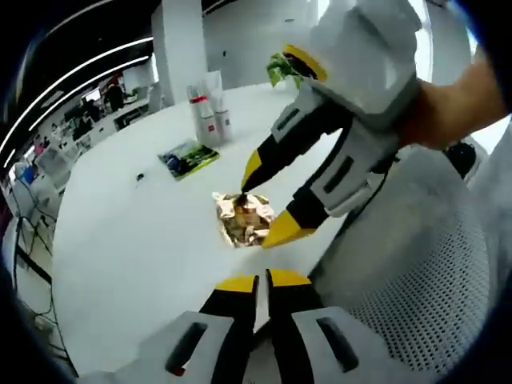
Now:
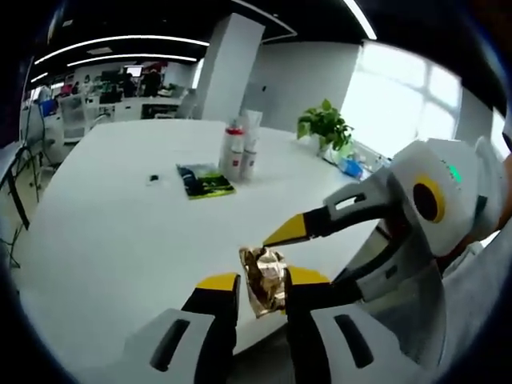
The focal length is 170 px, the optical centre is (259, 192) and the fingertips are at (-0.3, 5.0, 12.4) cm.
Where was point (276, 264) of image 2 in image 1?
[257, 204]
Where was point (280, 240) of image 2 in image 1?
[247, 179]
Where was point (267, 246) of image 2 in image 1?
[246, 191]
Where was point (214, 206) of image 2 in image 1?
[203, 176]
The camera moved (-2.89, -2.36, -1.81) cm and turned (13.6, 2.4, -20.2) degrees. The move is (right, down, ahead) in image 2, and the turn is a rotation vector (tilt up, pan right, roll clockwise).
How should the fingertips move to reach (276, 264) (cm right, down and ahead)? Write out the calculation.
Same point in image 1: (257, 204)
Lens distortion: small
Corrected for the turn = (257, 204) rotated by (-13.6, -2.4, 20.2) degrees = (238, 242)
Disparity in x = 238 - 276 = -38 px
Pixels from centre = 238 - 259 = -21 px
Depth = (focal length × move right - pixels from centre × move ahead) / disparity = (170 × (-2.89) - (-21) × (-1.81)) / (-38) = (-491.3 - 38.01) / (-38) = -529.31 / (-38) = 13.9 cm
Right of the camera ≈ 1.5 cm
Down from the camera ≈ 6.3 cm
From the fingertips = (right, down, depth) - fingertips = (1.5, 6.3, 13.9) - (-0.3, 5.0, 12.4) = (1.8, 1.3, 1.5) cm
Between the fingers? maybe
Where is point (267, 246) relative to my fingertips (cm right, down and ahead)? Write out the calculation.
Same point in image 1: (246, 191)
Lens distortion: small
Corrected for the turn = (246, 191) rotated by (-13.6, -2.4, 20.2) degrees = (233, 225)
Disparity in x = 233 - 267 = -34 px
Pixels from centre = 233 - 259 = -26 px
Depth = (focal length × move right - pixels from centre × move ahead) / disparity = (170 × (-2.89) - (-26) × (-1.81)) / (-34) = (-491.3 - 47.06) / (-34) = -538.36 / (-34) = 15.8 cm
Right of the camera ≈ 0.8 cm
Down from the camera ≈ 5.3 cm
From the fingertips = (right, down, depth) - fingertips = (0.8, 5.3, 15.8) - (-0.3, 5.0, 12.4) = (1.1, 0.3, 3.4) cm
Between the fingers? no
